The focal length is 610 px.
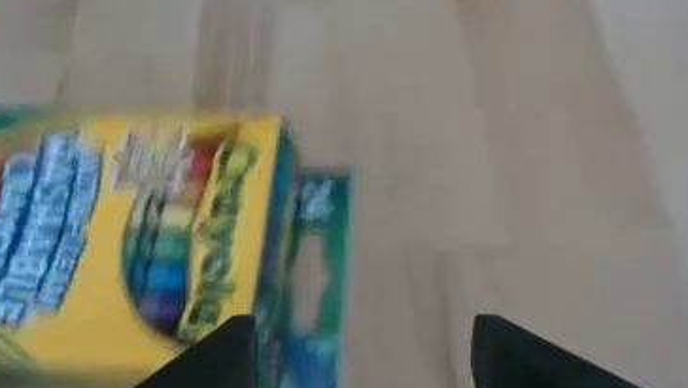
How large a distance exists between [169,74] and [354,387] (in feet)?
0.406

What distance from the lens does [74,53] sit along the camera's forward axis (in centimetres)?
21.6

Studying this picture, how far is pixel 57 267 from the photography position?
14.0 centimetres

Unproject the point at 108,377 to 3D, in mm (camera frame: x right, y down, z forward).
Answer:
(-51, 40, 127)

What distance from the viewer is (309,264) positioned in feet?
0.552

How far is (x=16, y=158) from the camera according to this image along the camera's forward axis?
0.515 feet

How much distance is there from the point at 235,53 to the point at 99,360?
12.3cm

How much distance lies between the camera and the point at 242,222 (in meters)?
0.144

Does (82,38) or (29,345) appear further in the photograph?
(82,38)

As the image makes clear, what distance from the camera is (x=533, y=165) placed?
187mm

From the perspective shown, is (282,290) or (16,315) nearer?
(16,315)

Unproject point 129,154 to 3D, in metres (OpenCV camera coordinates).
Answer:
(-0.055, -0.010, 0.156)

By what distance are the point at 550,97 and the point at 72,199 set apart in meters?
0.148

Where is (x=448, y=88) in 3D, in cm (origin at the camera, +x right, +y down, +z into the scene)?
(3.4, -3.4, 20.5)

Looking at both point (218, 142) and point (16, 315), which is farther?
point (218, 142)

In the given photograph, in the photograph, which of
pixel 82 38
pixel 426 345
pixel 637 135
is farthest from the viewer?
pixel 82 38

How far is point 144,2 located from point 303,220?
115 millimetres

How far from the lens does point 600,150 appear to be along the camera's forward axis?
19.1cm

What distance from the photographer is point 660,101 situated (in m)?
0.201

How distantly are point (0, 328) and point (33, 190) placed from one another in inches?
1.46

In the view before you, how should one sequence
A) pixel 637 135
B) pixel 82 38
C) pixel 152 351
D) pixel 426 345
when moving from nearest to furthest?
pixel 152 351 → pixel 426 345 → pixel 637 135 → pixel 82 38

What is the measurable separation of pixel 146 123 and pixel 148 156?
0.011 meters

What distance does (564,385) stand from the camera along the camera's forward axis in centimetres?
7.7
